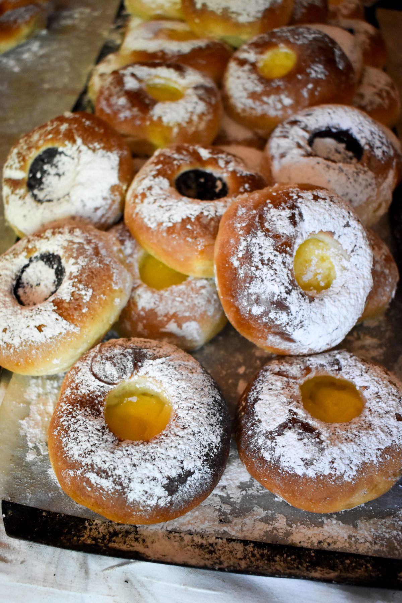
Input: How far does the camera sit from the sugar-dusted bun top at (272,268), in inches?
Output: 16.0
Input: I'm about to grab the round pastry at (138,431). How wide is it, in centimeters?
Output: 10.8
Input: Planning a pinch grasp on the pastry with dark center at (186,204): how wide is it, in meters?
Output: 0.087
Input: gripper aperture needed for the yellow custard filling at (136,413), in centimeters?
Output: 4.0
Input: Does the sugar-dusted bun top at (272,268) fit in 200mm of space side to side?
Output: yep
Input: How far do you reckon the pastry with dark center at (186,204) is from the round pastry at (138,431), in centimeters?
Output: 15.6
